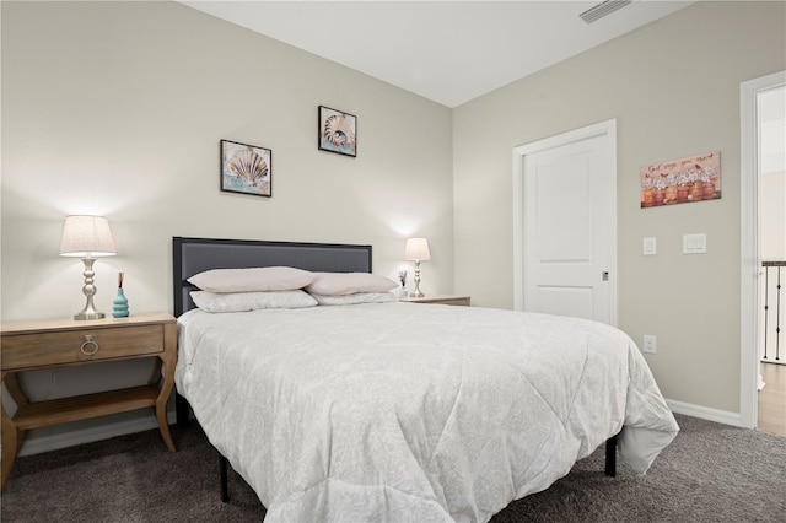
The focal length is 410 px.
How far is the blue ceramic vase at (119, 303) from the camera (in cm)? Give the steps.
Opposite edges: (120, 288), (120, 317)
Real size ≈ 15.5 cm
Apparent size = 317 − 288 = 29 px
Depth = focal length × real size / apparent size = 410 × 15.5 / 29 = 219.1 cm
